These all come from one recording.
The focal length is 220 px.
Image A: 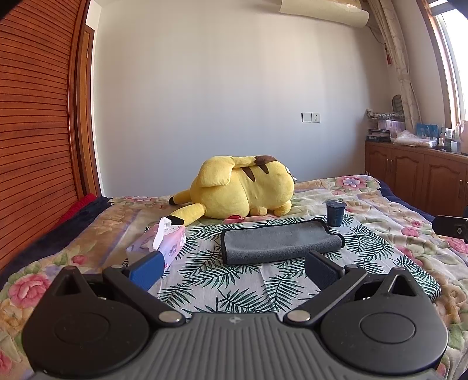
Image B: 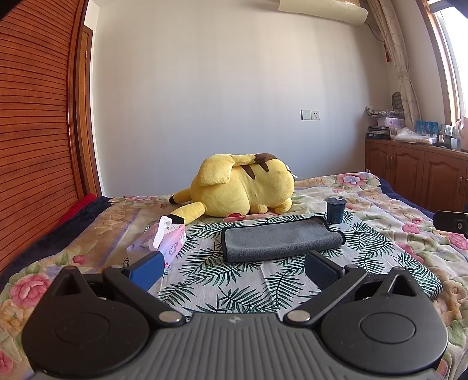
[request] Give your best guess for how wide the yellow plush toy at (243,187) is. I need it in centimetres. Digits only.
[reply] 20.2
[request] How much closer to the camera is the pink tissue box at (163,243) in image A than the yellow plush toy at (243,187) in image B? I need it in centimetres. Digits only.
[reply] 30.2
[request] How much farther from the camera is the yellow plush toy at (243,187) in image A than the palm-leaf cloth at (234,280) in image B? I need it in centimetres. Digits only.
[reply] 35.5
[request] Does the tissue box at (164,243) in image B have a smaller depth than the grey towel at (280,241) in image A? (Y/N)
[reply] Y
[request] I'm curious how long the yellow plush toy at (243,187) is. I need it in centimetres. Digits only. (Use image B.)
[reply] 36.1
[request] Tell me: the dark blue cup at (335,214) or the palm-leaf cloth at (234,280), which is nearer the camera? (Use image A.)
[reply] palm-leaf cloth
